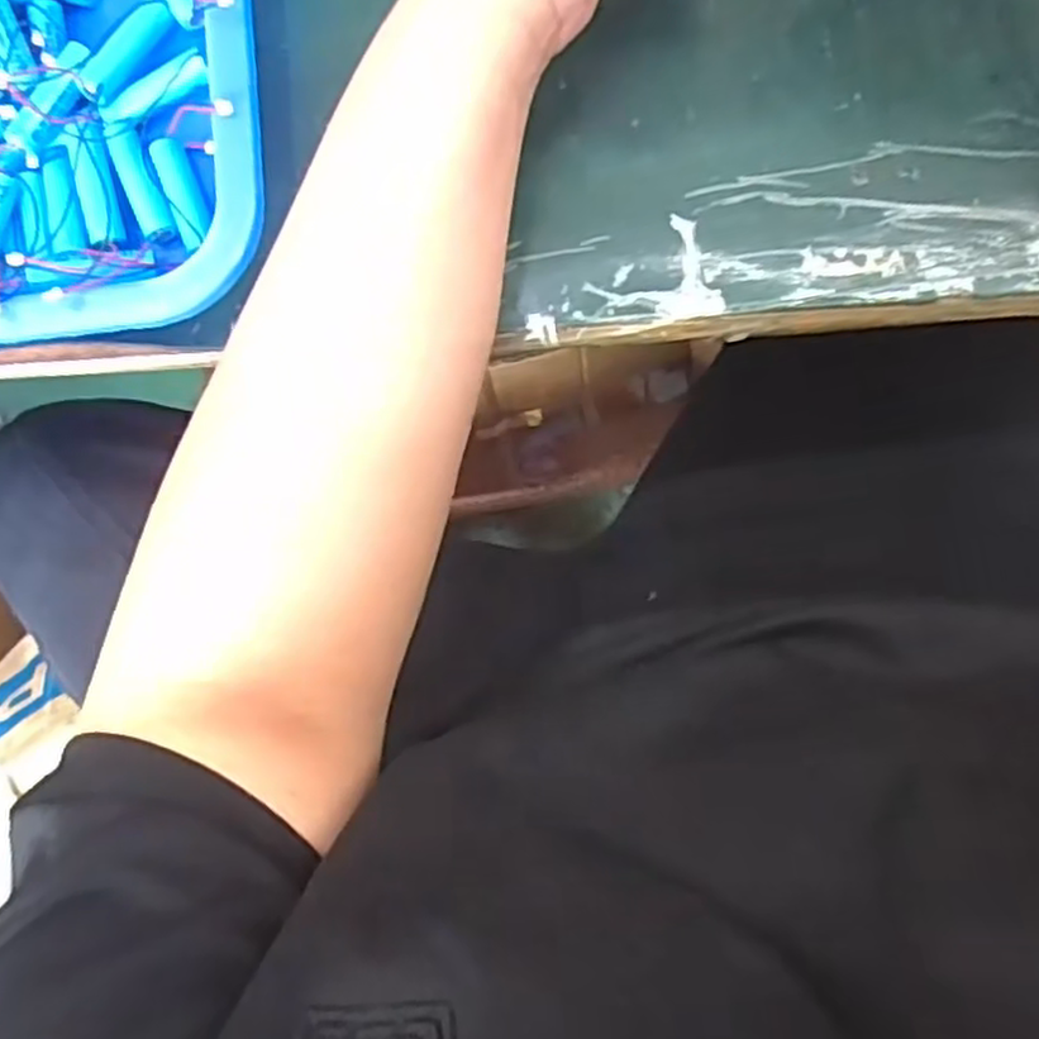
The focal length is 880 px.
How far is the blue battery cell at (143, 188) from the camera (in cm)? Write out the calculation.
Opposite edges: (114, 123), (163, 239)
Actual span ≈ 5.2 cm
Span in pixels = √((163 − 114)² + (239 − 123)²) = 126 px
Distance from the camera = focal length × actual span / span in pixels = 880 × 5.2 / 126 = 36.3 cm
